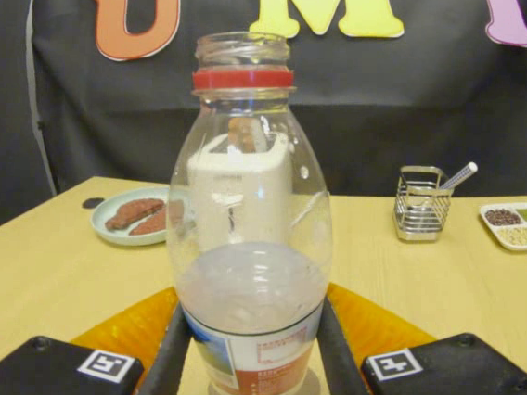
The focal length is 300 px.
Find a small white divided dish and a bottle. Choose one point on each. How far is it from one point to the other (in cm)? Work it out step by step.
Small white divided dish: pixel (121, 236), depth ≈ 42.9 cm
Bottle: pixel (249, 236), depth ≈ 9.0 cm
Difference in the image plane ≈ 22.5 cm
Depth difference = 42.9 - 9.0 = 33.9 cm
Distance = sqrt(difference in the image plane^2 + depth difference^2) = sqrt(22.5^2 + 33.9^2) = 40.7 cm
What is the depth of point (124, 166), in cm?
81.2
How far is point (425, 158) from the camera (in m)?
0.58
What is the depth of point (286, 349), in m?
0.10
